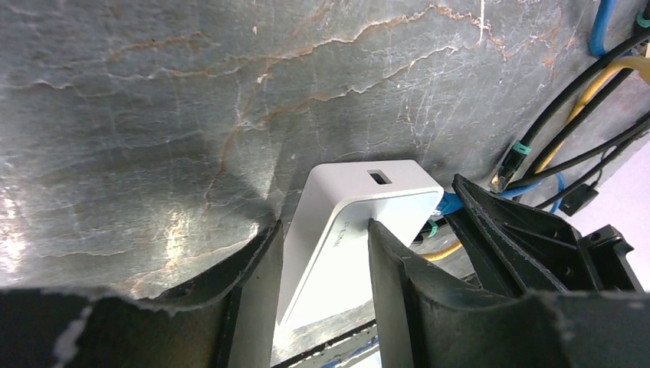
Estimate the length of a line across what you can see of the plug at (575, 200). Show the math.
Real size ≈ 6.1 cm
Opposite edges: (562, 211), (593, 187)
Size in the image = sqrt((593 - 562)^2 + (211 - 187)^2) = 39 px
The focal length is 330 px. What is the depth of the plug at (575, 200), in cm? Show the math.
Depth = focal length * real size / size in the image = 330 * 6.1 / 39 = 51.6 cm
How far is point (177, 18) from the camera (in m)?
0.077
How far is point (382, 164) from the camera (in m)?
0.160
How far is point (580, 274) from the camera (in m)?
0.181
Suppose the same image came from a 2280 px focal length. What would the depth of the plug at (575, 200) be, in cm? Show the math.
Depth = focal length * real size / size in the image = 2280 * 6.1 / 39 = 356.6 cm
